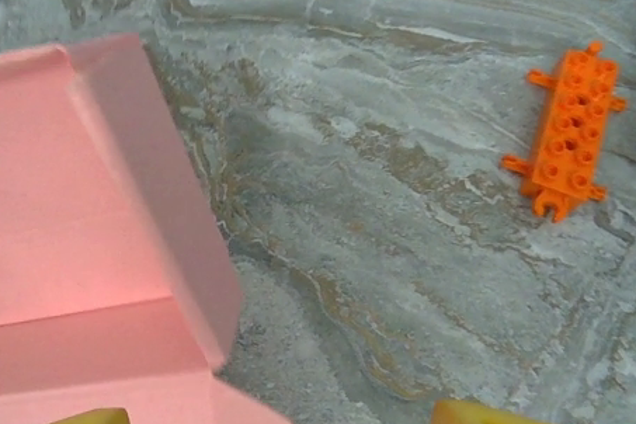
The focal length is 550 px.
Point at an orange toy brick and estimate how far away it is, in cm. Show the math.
Pixel: (569, 132)
Endpoints: (545, 215), (583, 49)
Span in the image = sqrt((583 - 545)^2 + (215 - 49)^2) = 170 px
Physical span ≈ 10.5 cm
Distance = focal length * physical span / span in the image = 550 * 10.5 / 170 = 34.0 cm
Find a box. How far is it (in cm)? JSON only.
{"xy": [7, 195], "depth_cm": 20.0}
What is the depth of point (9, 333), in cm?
23.1
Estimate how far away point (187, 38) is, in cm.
36.1
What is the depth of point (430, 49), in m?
0.356
